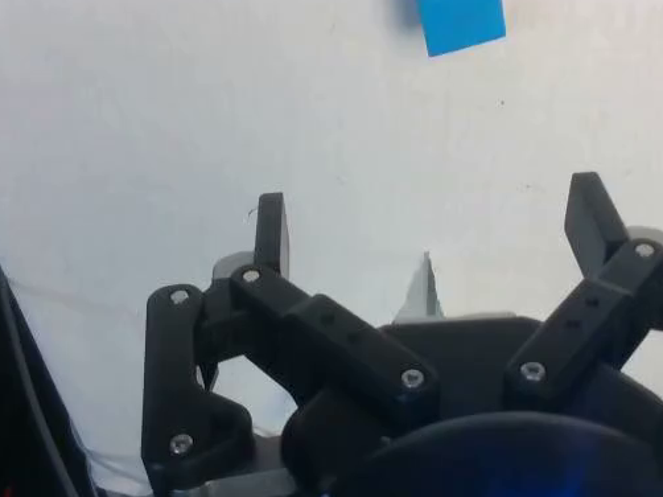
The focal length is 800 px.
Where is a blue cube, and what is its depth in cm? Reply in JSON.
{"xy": [458, 13], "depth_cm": 49.9}
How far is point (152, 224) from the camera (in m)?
0.678
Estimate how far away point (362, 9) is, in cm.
54.7
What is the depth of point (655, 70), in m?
0.584
